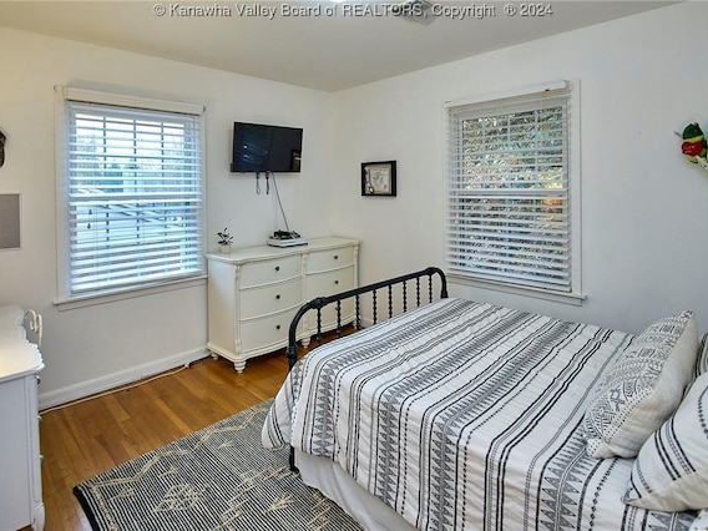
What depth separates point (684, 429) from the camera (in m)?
1.12

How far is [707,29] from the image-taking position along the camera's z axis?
2.30m

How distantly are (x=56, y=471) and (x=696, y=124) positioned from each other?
3.70 meters

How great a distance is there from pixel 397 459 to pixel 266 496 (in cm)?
79

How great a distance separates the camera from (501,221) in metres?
3.20

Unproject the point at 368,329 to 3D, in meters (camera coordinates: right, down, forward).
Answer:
(0.08, 0.34, 2.34)

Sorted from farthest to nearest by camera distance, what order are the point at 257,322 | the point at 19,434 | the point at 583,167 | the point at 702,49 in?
the point at 257,322, the point at 583,167, the point at 702,49, the point at 19,434

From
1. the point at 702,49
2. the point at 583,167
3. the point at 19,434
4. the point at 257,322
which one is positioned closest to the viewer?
the point at 19,434

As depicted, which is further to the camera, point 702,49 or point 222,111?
point 222,111

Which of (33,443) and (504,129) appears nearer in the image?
(33,443)

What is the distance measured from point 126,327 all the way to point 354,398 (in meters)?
2.19

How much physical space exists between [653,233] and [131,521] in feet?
9.93

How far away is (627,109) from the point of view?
101 inches

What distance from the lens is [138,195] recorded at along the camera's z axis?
10.2 feet

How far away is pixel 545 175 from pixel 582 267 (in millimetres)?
653

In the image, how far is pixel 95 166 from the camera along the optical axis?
2.90 m

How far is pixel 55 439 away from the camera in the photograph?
246 cm

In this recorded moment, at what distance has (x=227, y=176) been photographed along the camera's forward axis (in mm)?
3624

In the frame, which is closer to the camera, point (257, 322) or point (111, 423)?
point (111, 423)

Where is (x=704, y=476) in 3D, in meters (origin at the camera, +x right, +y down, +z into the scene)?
(0.81, 0.49, 1.02)

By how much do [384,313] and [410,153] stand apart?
143 centimetres

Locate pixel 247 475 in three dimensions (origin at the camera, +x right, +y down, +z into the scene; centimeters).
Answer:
(-52, 102, 215)

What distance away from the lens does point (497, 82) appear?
122 inches
